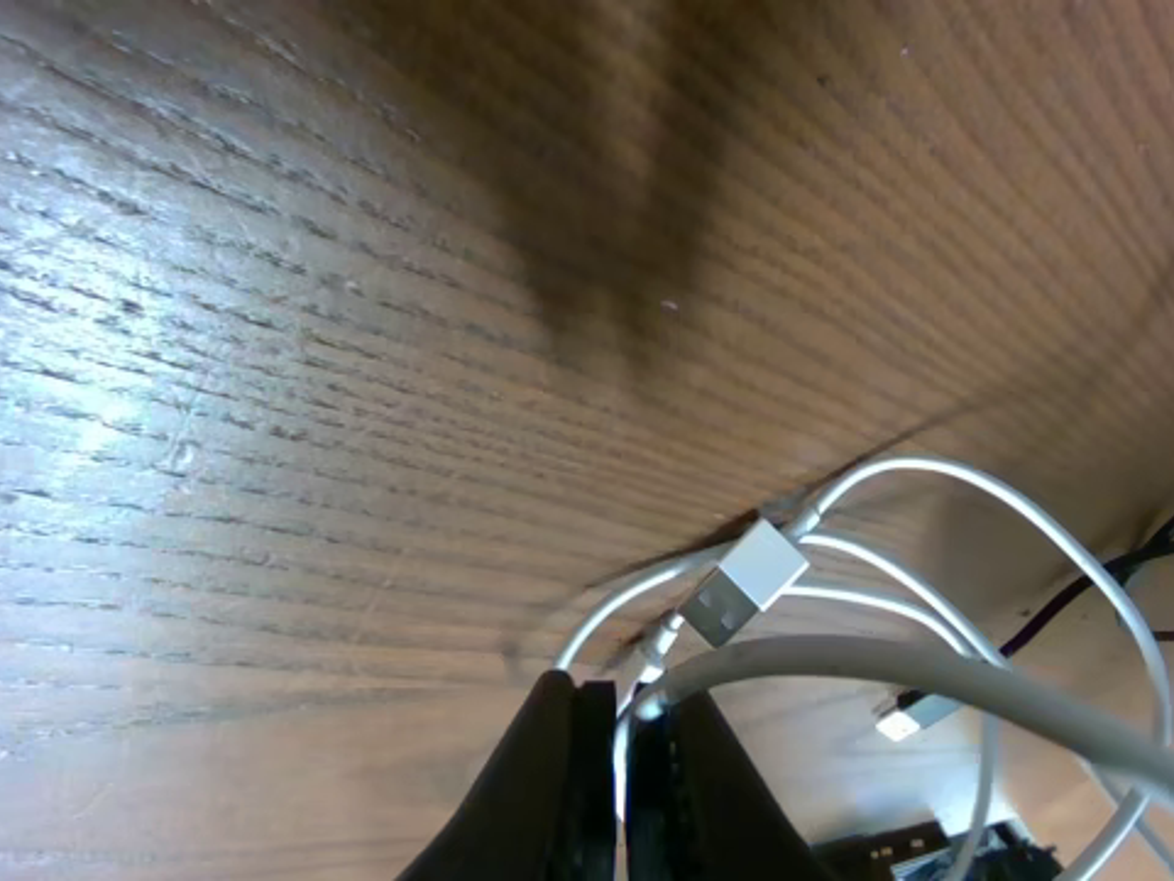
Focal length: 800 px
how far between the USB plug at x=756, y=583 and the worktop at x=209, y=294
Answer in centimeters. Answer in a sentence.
The vector from the USB plug to the worktop has a length of 11.0cm.

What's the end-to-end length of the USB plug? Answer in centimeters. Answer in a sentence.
Taking its longest dimension, the USB plug measures about 2.6cm.

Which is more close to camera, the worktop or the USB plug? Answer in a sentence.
For the worktop versus the USB plug, closer to the camera is the worktop.

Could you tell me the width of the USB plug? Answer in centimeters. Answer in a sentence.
The real-world width of the USB plug is close to 1.3cm.

